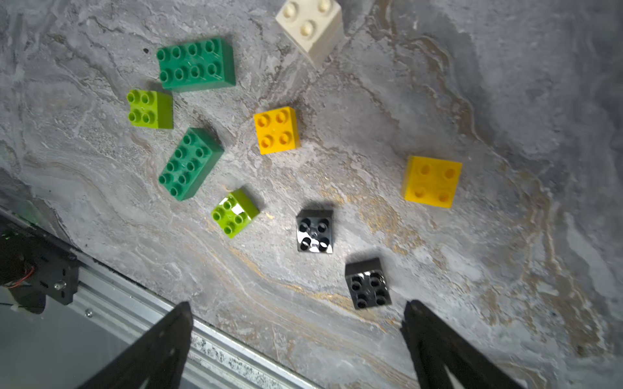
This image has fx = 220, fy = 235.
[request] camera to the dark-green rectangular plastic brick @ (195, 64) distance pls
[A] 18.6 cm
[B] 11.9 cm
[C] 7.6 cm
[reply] [A] 18.6 cm
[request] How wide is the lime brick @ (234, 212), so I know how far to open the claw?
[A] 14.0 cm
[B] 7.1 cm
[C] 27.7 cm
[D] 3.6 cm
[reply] [D] 3.6 cm
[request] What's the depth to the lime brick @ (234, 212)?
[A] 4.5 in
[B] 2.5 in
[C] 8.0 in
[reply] [C] 8.0 in
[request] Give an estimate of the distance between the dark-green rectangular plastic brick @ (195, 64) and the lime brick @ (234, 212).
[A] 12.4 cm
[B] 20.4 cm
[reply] [A] 12.4 cm
